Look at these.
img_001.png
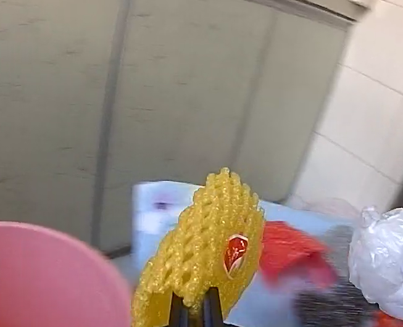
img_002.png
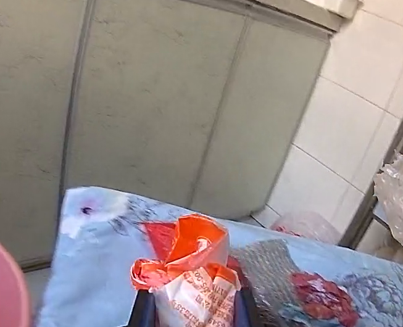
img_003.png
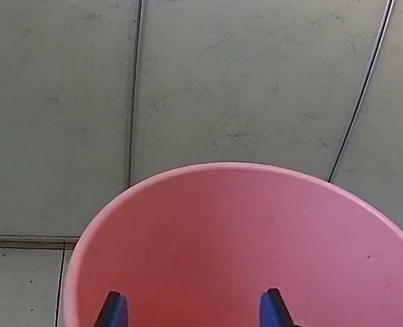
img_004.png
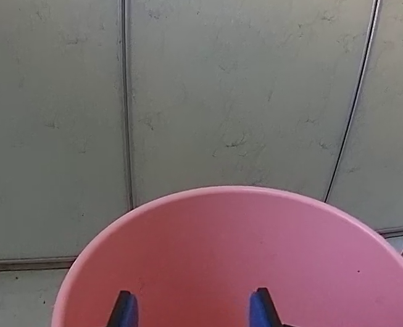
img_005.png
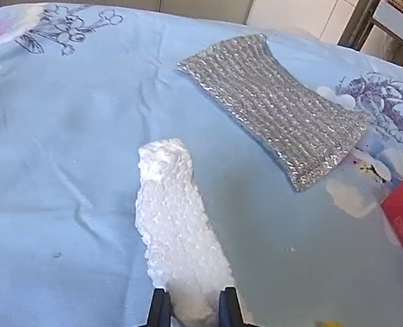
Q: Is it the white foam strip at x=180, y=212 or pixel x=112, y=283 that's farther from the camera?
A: pixel x=112, y=283
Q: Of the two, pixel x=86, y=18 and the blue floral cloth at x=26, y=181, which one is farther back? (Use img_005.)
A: pixel x=86, y=18
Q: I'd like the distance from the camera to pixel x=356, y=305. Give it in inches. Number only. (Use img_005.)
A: 7.4
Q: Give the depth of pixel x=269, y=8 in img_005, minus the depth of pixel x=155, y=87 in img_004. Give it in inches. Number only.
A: 20.6
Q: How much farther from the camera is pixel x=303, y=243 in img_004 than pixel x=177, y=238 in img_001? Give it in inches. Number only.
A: 5.9
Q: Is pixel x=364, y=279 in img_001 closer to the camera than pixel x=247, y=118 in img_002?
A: Yep.
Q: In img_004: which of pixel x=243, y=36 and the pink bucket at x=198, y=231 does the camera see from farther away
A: pixel x=243, y=36
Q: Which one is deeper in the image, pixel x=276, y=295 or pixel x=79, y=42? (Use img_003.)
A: pixel x=79, y=42
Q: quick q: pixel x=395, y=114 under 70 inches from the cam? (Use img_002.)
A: Yep.
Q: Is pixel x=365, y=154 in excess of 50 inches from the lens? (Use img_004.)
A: Nope.
